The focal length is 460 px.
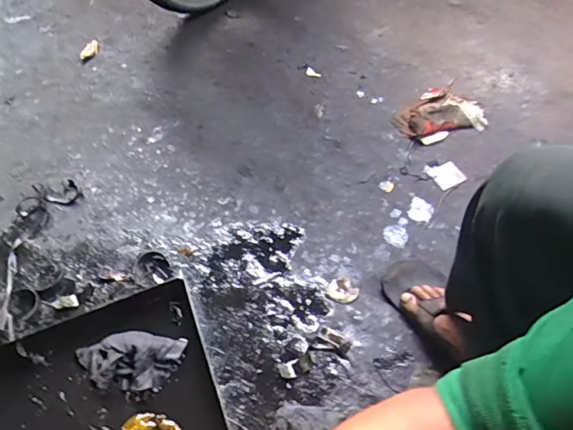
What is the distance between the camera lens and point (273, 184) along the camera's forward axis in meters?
1.03

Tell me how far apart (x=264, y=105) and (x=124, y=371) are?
28.33 inches

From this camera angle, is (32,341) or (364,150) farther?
(364,150)

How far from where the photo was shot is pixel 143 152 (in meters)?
1.10

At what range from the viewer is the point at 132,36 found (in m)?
1.37

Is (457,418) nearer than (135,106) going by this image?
Yes

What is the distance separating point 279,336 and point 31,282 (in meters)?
0.50

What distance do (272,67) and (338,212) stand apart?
532 millimetres

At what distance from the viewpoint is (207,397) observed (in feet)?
2.46

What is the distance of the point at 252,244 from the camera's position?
93.2 cm

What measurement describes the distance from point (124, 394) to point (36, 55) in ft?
3.46

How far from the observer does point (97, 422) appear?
0.74 m

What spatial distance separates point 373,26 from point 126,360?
1.09 m

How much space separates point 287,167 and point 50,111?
25.81 inches

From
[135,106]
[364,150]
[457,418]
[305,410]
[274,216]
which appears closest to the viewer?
[457,418]

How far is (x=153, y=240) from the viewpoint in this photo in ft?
3.11

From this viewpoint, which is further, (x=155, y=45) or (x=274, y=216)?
(x=155, y=45)

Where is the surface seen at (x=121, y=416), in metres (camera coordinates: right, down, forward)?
(-0.265, 0.323, 0.742)

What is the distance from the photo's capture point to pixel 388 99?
117.9cm

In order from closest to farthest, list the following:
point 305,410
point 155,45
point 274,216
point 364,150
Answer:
point 305,410 → point 274,216 → point 364,150 → point 155,45

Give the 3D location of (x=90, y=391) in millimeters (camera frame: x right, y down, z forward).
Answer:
(-325, 292, 762)

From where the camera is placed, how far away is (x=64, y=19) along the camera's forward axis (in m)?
1.46

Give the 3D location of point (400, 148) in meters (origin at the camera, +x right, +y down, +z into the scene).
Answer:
(0.267, -0.155, 1.076)
